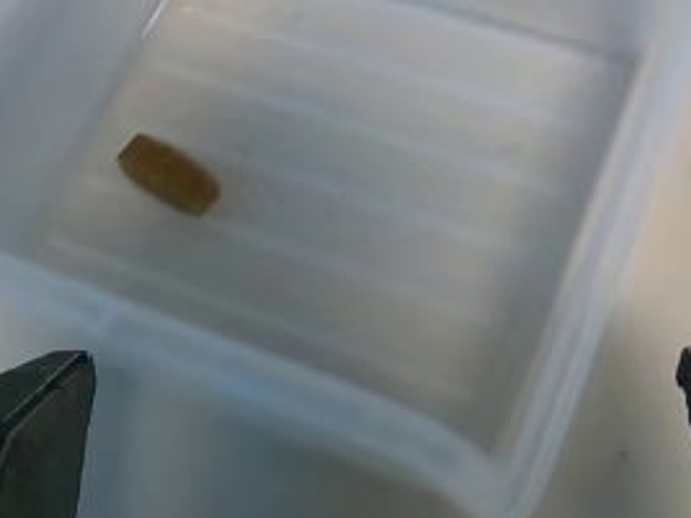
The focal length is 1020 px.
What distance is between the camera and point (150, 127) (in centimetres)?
19.9

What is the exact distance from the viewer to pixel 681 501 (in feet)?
0.519

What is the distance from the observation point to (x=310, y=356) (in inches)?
6.82

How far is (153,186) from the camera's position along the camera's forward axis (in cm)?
18.7

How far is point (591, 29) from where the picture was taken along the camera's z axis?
19.7cm

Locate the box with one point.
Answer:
(272,145)

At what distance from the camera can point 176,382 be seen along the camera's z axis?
17.2 centimetres

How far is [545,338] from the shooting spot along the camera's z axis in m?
0.170

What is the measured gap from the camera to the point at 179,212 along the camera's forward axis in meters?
0.188
